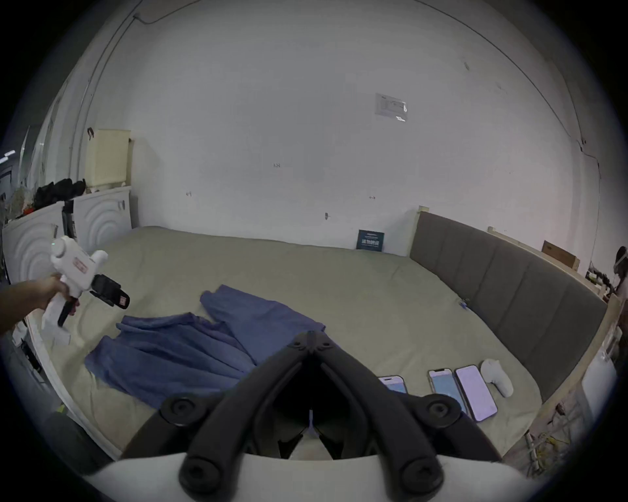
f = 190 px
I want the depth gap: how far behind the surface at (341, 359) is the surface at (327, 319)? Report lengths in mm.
414
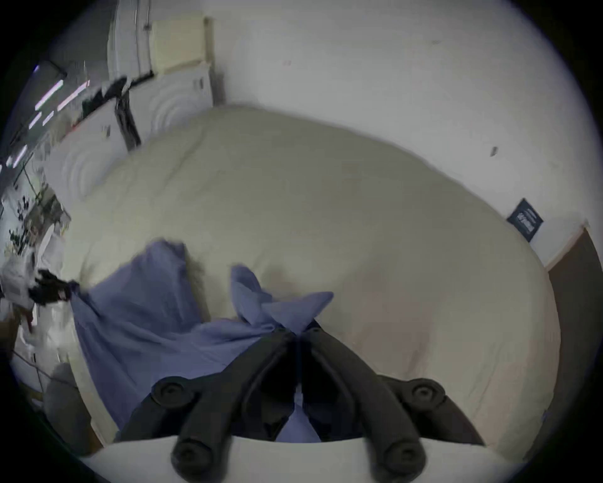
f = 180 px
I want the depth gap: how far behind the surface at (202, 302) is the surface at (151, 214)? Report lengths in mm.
94
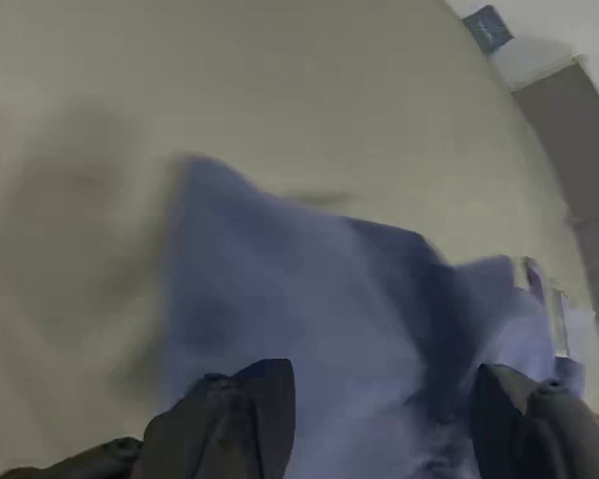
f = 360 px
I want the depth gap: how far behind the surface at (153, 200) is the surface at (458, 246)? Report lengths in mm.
180
